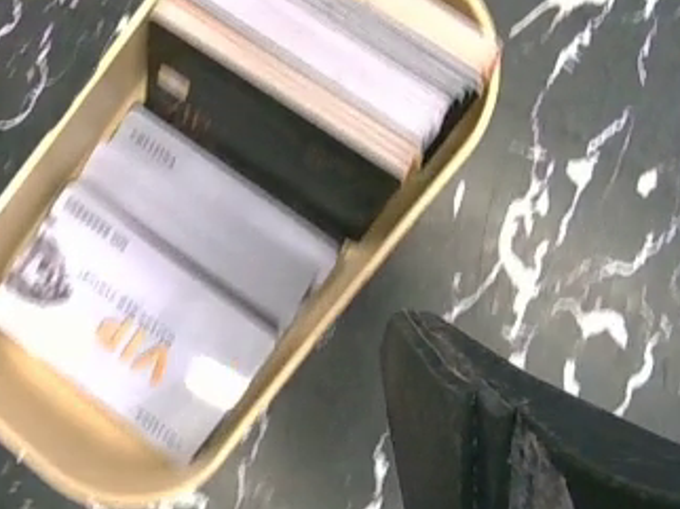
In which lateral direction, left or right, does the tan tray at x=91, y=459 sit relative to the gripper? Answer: left
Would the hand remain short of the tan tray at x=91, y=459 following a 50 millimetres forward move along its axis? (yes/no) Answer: no
